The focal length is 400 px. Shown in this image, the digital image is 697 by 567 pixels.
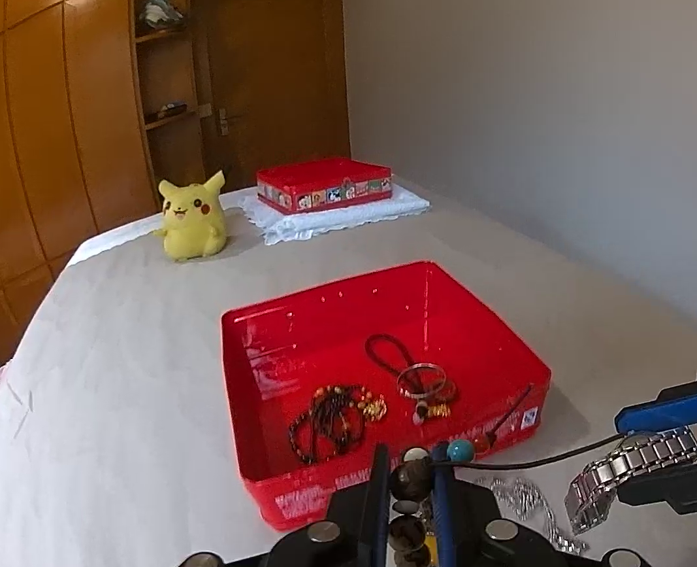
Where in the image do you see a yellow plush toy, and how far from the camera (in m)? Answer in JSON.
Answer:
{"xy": [192, 220], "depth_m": 0.683}

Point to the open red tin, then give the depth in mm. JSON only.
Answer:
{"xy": [280, 324], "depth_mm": 443}

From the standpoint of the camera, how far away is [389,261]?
0.633m

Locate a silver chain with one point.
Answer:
(525, 494)

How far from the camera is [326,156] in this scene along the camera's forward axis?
2861 millimetres

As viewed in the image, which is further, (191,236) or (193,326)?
(191,236)

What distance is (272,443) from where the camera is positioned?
337 millimetres

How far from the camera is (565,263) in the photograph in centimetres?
59.4

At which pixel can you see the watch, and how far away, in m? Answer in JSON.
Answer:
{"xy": [633, 468], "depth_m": 0.117}

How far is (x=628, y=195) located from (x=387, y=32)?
1.625 m

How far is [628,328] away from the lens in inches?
16.74

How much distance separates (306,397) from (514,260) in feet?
1.349

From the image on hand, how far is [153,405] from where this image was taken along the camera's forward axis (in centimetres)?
39.2

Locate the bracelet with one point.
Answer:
(411, 533)

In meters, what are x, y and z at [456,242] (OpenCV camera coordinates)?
(0.186, -0.075, 0.683)

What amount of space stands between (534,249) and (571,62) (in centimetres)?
79.9

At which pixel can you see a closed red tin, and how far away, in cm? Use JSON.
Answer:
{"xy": [323, 187], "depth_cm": 80.5}

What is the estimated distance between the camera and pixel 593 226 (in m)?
1.092

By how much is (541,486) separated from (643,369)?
0.712ft

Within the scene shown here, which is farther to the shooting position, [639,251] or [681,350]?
[639,251]

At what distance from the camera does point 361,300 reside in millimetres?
464

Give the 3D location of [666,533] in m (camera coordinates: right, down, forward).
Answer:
(0.241, 0.184, 0.188)

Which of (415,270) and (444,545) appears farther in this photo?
(415,270)
